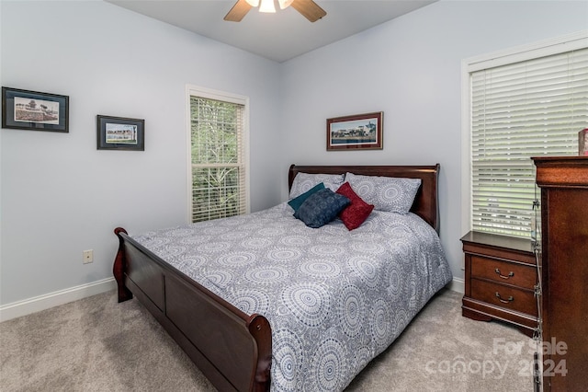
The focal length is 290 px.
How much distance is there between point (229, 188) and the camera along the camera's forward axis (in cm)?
397

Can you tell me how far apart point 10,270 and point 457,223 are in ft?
12.9

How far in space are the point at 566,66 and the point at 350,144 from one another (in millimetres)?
1959

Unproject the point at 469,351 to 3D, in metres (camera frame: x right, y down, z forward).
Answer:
(1.15, 1.02, 1.90)

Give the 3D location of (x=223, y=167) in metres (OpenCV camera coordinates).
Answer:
(-0.93, -0.37, 3.87)

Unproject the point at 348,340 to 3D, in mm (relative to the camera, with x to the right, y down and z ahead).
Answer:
(270, 714, 1441)

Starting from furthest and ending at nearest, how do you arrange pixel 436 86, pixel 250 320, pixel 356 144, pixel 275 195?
pixel 275 195 → pixel 356 144 → pixel 436 86 → pixel 250 320

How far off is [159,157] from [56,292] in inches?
61.1

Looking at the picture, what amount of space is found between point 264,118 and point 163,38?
1.56 metres

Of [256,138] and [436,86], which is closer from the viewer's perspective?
[436,86]

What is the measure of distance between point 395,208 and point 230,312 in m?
1.98

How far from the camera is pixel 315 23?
3186 millimetres

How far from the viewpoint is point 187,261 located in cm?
179

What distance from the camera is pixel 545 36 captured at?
7.45 feet

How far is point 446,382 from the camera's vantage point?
1.65 metres

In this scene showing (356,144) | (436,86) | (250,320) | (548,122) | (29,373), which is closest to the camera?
(250,320)

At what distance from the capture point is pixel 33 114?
241 cm

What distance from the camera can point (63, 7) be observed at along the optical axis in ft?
8.31

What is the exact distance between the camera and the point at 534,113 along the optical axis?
7.76ft

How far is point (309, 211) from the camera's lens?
9.06 feet

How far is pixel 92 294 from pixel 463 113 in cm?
389
